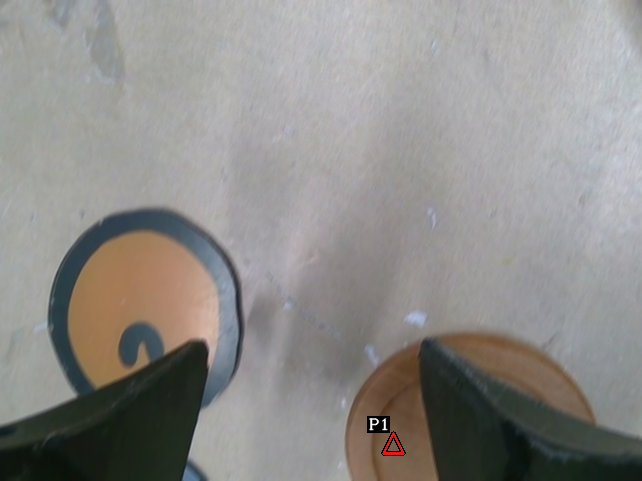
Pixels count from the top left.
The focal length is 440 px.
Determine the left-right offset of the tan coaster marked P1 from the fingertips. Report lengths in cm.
right: 3.0 cm
